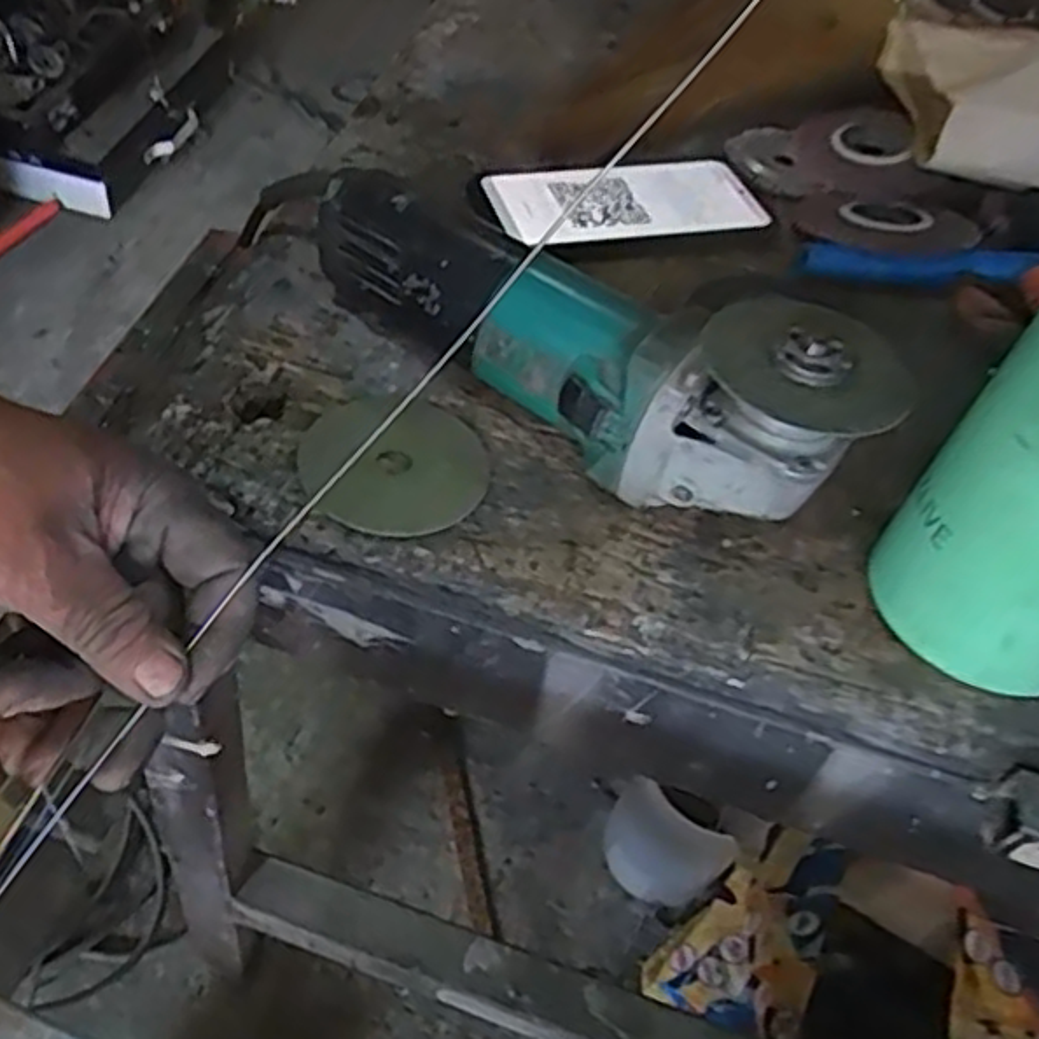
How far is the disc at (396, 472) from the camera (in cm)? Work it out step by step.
Opposite edges: (296, 468), (489, 468)
Real size: about 8.7 cm
Size in pixels = 489 - 296 = 193 px
Focal length: about 1010 px
Distance = focal length * real size / size in pixels = 1010 * 8.7 / 193 = 45.5 cm
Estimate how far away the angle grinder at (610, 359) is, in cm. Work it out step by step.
Opposite edges: (318, 236), (906, 417)
Real size: about 27.1 cm
Size in pixels = sqrt((906 - 318)^2 + (417 - 236)^2) = 615 px
Distance = focal length * real size / size in pixels = 1010 * 27.1 / 615 = 44.5 cm
